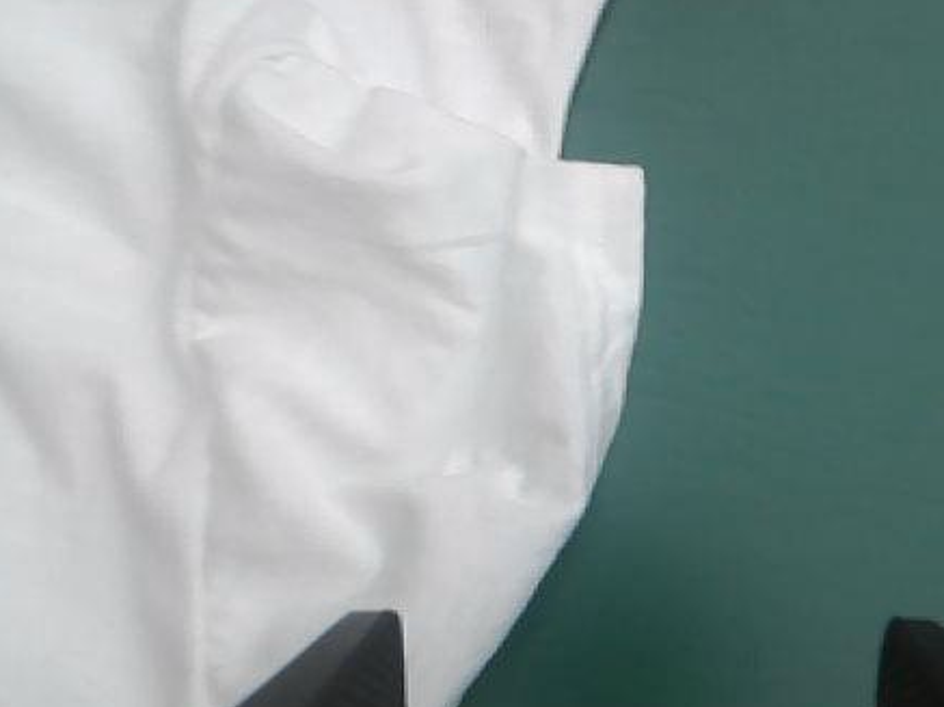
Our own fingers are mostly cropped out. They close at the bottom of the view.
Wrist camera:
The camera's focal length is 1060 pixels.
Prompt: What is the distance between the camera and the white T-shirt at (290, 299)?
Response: Around 26.3 centimeters.

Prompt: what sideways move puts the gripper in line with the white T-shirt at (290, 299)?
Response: Roughly 8.5 centimeters left.

